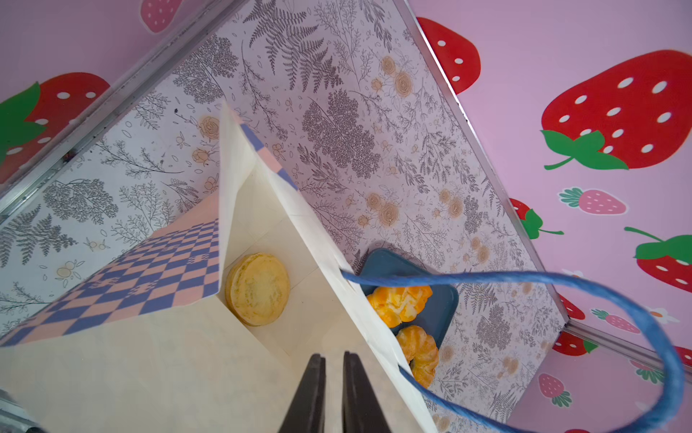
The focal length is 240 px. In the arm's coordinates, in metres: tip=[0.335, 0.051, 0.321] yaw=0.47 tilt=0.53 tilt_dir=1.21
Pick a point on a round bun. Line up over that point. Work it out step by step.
Round bun: at (258, 284)
Going straight down, the gripper lands at: (259, 236)
Gap right in the picture ≈ -0.009 m
Gap up in the picture ≈ -0.051 m
Picture right, in the arm's axes = (cos(yaw), sin(yaw)) = (cos(0.47), sin(0.47)) = (0.892, 0.453)
Picture up, in the arm's axes = (-sin(yaw), cos(yaw)) = (-0.453, 0.892)
Move = gap right × picture right + gap up × picture up = -0.009 × (0.892, 0.453) + (-0.051) × (-0.453, 0.892) = (0.015, -0.050) m
New position = tip + move = (0.335, 0.051) + (0.015, -0.050) = (0.350, 0.001) m
Distance to move = √(0.015² + (-0.050)²) = 0.052 m
Lined up before moving (within 0.02 m)? 0.052 ≥ 0.02, so no
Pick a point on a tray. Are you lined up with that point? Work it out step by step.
Tray: at (385, 263)
Going straight down, the gripper lands at: (259, 236)
Gap right in the picture ≈ 0.222 m
Gap up in the picture ≈ -0.061 m
Picture right, in the arm's axes = (cos(yaw), sin(yaw)) = (cos(0.47), sin(0.47)) = (0.892, 0.453)
Picture up, in the arm's axes = (-sin(yaw), cos(yaw)) = (-0.453, 0.892)
Move = gap right × picture right + gap up × picture up = 0.222 × (0.892, 0.453) + (-0.061) × (-0.453, 0.892) = (0.226, 0.046) m
New position = tip + move = (0.335, 0.051) + (0.226, 0.046) = (0.561, 0.097) m
Distance to move = √(0.226² + 0.046²) = 0.231 m
Lined up (within 0.02 m)? 0.231 ≥ 0.02, so no
